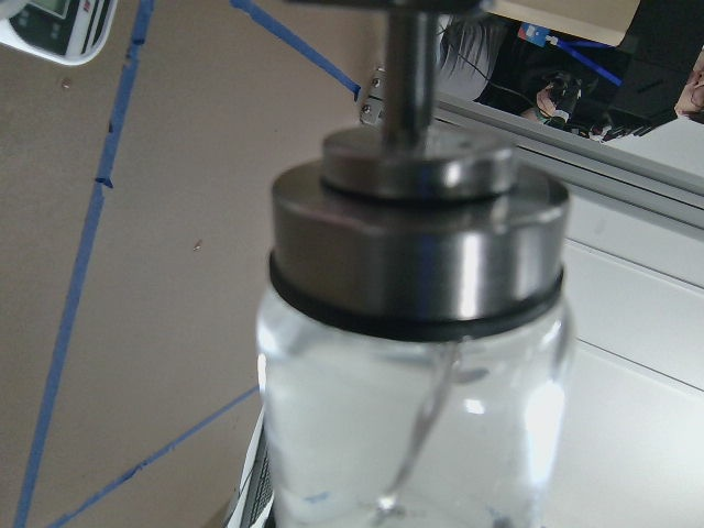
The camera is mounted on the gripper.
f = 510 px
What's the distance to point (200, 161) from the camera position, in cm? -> Around 36.8 cm
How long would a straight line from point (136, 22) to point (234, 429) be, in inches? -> Around 20.9 in
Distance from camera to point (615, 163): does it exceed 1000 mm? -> No
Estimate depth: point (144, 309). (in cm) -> Around 37.7 cm
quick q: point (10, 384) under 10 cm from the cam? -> No
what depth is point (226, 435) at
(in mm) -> Around 645 mm
